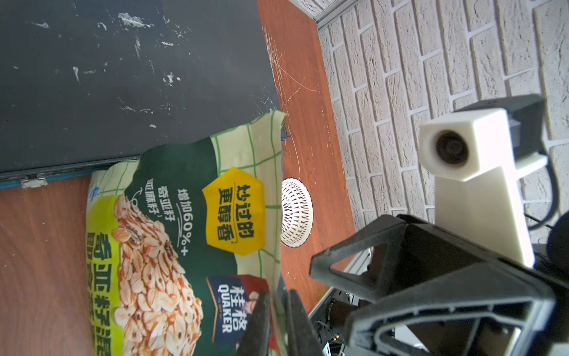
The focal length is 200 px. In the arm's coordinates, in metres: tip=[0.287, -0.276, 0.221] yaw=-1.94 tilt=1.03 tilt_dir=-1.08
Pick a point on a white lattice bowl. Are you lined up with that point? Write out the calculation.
White lattice bowl: pixel (297, 202)
Where the gripper would land if lowered vertically: (162, 263)
Offset right in the image ≈ 0.232 m
Offset up in the image ≈ 0.084 m
Image right, in the arm's axes = (cos(yaw), sin(yaw)) = (cos(-1.94), sin(-1.94)) = (-0.361, -0.933)
Image up, in the arm's axes = (-sin(yaw), cos(yaw)) = (0.933, -0.361)
Move = offset right · image right + offset up · image up = 0.232 · (-0.361, -0.933) + 0.084 · (0.933, -0.361) = (-0.005, -0.247) m
Goal = tip + move = (0.287, -0.276) + (-0.005, -0.247) = (0.282, -0.523) m
Length of the move = √((-0.005)² + (-0.247)²) = 0.247 m
Lined up (within 0.02 m)? 0.247 ≥ 0.02, so no
